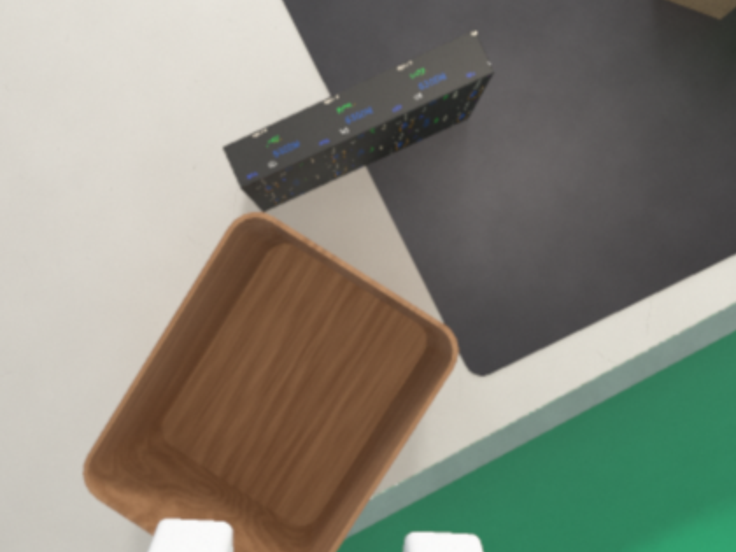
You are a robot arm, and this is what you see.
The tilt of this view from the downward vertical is 3°.
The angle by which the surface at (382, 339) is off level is 0°.
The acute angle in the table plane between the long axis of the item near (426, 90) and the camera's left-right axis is 24°.
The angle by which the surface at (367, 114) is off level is 0°.
